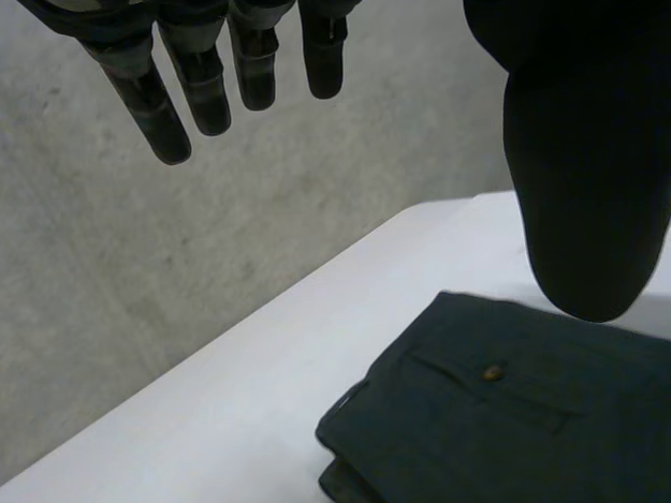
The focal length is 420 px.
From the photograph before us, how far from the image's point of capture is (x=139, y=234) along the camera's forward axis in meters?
0.631

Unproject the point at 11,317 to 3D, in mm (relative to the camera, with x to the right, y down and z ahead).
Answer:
(-416, 86, 536)

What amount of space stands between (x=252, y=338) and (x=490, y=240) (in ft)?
1.273

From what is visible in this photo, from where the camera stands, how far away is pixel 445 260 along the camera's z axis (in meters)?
0.631

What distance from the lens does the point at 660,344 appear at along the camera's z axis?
1.066ft

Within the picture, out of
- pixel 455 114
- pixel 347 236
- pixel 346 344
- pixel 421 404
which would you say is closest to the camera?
pixel 421 404

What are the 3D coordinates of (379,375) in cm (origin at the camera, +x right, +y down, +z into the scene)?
(4.3, 12.1, 40.8)

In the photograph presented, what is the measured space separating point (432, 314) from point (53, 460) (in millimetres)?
518

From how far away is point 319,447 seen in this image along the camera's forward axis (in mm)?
366

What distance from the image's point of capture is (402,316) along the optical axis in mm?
523

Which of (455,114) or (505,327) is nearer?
(505,327)

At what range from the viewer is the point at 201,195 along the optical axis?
69.0 centimetres

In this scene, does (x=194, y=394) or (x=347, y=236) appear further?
(x=347, y=236)

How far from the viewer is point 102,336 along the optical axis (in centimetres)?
60.1

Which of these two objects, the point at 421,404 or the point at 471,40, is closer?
the point at 421,404

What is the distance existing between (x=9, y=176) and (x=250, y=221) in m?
0.342

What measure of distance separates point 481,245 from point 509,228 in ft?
0.183

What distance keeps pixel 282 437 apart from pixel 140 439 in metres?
0.216

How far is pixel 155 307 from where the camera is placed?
0.646 meters

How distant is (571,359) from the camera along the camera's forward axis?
336mm

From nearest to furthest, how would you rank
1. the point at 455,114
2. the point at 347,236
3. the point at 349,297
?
the point at 349,297 < the point at 347,236 < the point at 455,114

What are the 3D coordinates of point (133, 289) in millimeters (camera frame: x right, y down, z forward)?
(-301, 56, 627)

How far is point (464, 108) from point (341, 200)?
49.9cm
